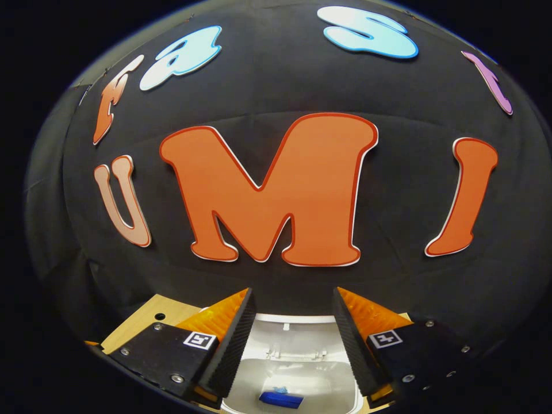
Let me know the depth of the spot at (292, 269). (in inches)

12.8 in

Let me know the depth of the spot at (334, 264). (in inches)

11.7 in

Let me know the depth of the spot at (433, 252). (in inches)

10.6 in

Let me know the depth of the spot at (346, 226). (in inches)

10.5 in

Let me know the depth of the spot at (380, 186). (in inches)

9.4 in

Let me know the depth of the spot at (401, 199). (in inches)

9.5 in

